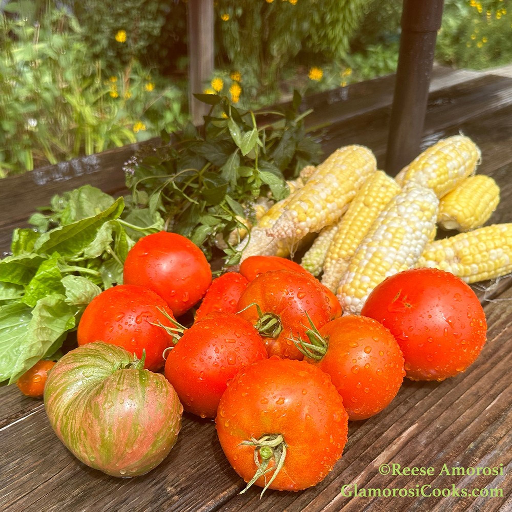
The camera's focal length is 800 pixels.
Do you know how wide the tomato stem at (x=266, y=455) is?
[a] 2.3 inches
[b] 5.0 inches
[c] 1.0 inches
[c] 1.0 inches
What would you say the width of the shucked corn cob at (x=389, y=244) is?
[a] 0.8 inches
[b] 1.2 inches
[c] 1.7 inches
[c] 1.7 inches
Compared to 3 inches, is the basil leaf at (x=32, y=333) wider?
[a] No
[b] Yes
[a] No
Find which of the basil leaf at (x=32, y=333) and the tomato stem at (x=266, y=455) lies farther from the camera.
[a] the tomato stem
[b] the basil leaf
[b] the basil leaf
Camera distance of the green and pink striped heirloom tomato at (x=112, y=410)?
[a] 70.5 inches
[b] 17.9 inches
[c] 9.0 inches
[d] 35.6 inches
[b] 17.9 inches
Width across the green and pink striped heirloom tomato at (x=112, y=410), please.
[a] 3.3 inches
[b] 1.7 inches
[a] 3.3 inches
